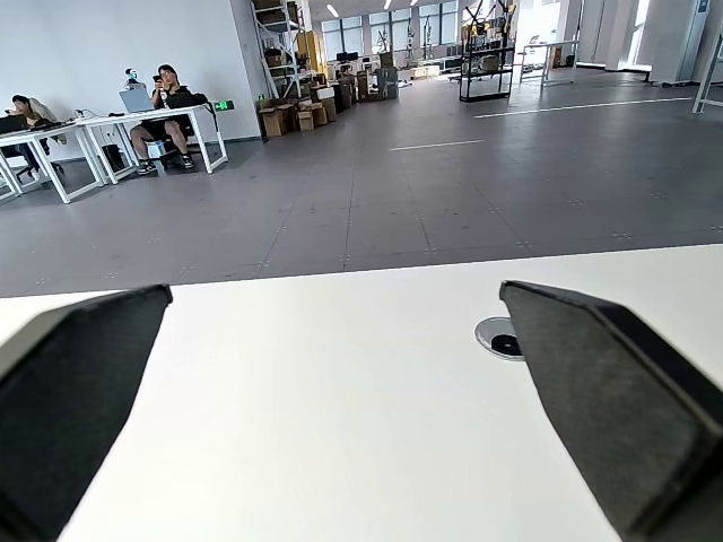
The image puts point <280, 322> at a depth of 17.4 inches.
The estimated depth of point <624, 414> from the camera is 2.2 inches.
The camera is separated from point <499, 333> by 14.5 inches.
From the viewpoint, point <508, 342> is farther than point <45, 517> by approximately 11.8 inches.
